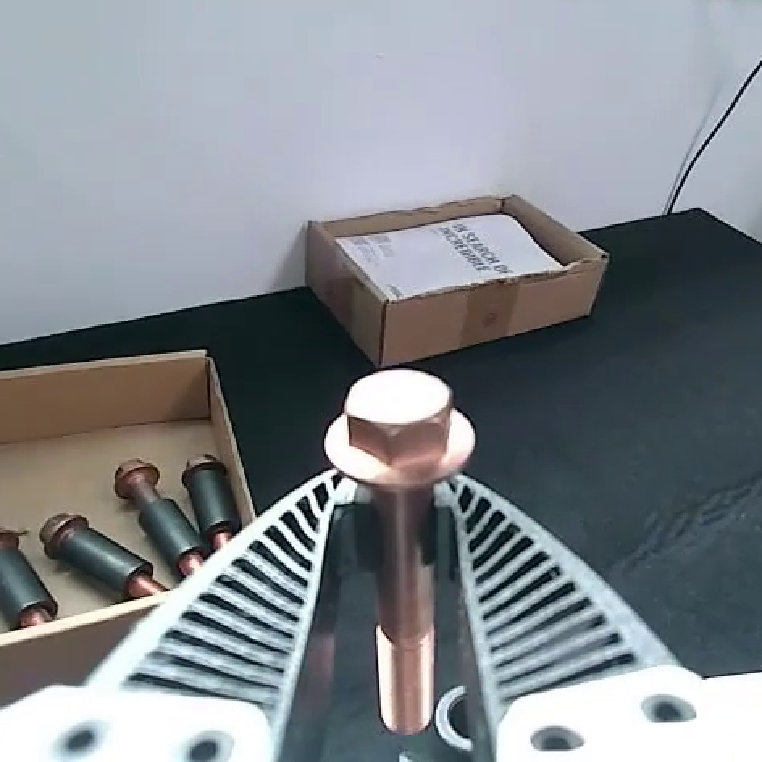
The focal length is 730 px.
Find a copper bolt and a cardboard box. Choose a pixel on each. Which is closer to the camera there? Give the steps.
Copper bolt: pixel (399, 439), depth ≈ 11.1 cm
Cardboard box: pixel (452, 318), depth ≈ 49.5 cm
Depths: 11.1 < 49.5
Closer: copper bolt
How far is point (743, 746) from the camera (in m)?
0.07
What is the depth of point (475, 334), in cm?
52.1
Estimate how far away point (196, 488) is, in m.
0.36
